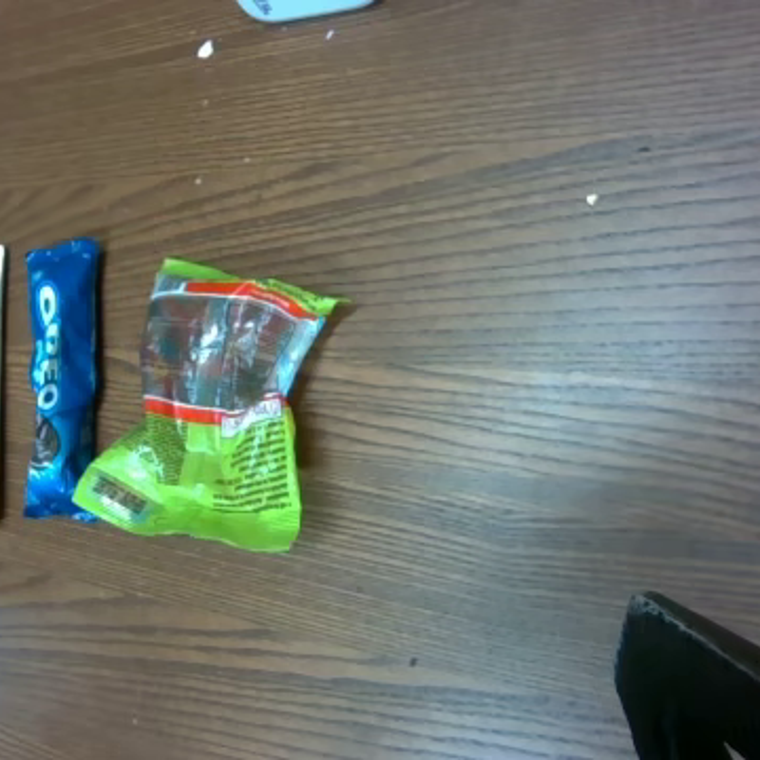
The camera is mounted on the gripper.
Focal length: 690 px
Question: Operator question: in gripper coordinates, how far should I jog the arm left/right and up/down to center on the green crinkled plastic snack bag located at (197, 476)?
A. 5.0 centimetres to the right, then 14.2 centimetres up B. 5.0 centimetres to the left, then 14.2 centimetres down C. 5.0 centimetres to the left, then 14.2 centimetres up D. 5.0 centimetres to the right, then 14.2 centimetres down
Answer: B.

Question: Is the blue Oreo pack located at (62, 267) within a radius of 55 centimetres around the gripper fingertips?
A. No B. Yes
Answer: B.

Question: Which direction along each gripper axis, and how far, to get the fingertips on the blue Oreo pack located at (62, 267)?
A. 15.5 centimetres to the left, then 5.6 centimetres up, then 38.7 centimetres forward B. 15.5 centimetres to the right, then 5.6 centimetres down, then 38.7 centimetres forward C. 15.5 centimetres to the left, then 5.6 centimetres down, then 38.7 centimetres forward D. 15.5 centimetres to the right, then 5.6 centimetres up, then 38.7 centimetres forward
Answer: C.

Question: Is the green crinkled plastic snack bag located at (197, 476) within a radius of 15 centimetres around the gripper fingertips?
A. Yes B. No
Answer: B.

